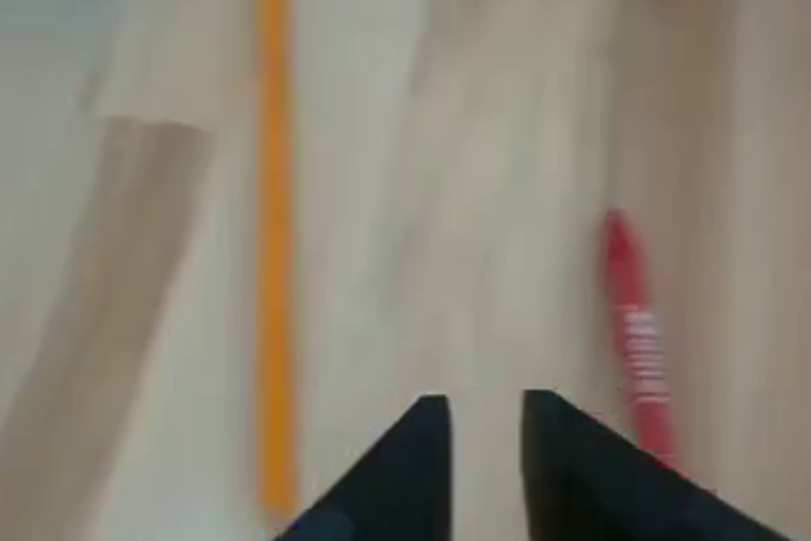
Would you need to add to the red crayon at 638,333's x-coordinate to reach the centre's x?
a: no
b: yes
a
If a banner gradually covered the image from the bottom up, which of the red crayon at 638,333 or the pencil at 276,172 would be hidden first?
a: the pencil
b: the red crayon
b
Suppose the red crayon at 638,333 gets towed away from the pencil at 276,172. Which side of the red crayon at 638,333 is at the front, left or right?
a: right
b: left
a
Zoomed in at the bottom of this image and scrolling up, which of the pencil at 276,172 or the red crayon at 638,333 comes into view first?
a: the pencil
b: the red crayon
b
